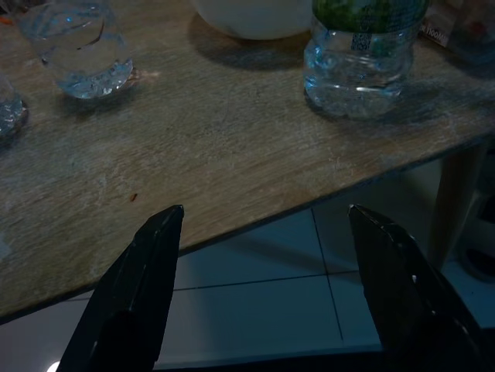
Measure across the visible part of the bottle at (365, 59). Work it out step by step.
Real size ≈ 5.6 cm
Edges: (305, 59), (412, 59)
Apparent size = 412 − 305 = 107 px
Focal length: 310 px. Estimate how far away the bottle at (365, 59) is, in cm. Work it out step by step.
Distance = focal length × real size ÷ apparent size = 310 × 5.6 ÷ 107 = 16.2 cm
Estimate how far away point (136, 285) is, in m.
0.068
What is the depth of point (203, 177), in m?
0.167
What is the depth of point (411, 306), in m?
0.068
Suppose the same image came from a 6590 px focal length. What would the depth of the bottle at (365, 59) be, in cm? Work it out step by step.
Distance = focal length × real size ÷ apparent size = 6590 × 5.6 ÷ 107 = 344.9 cm
